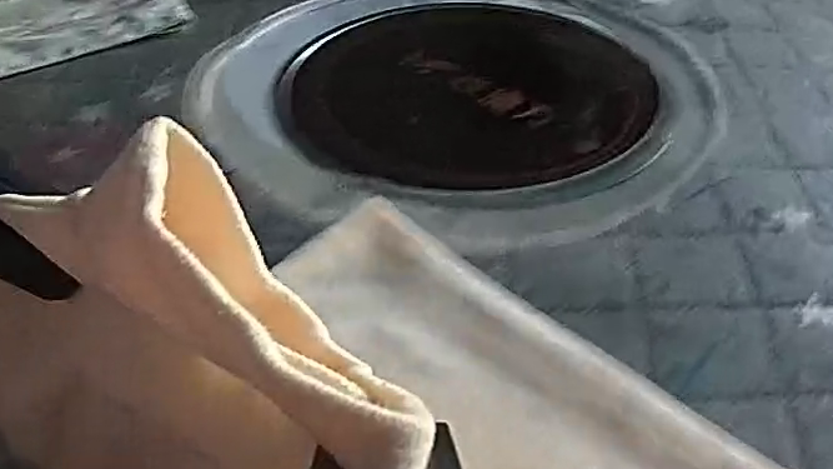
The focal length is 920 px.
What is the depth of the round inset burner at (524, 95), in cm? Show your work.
Real span ≈ 22.9 cm
Edges: (282, 101), (659, 93)
Span in the image = √((659 − 282)² + (101 − 93)²) = 377 px
Depth = focal length × real span ÷ span in the image = 920 × 22.9 ÷ 377 = 55.9 cm
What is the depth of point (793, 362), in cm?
36.2
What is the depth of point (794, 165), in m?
0.479
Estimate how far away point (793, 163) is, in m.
0.479
